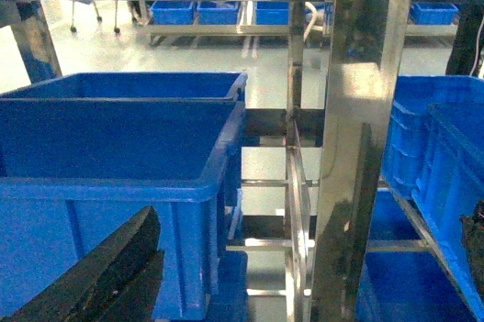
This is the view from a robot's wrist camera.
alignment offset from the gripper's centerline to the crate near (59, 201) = left: 21.4 centimeters, then down: 15.5 centimeters
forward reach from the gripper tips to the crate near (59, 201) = 18.9 centimeters
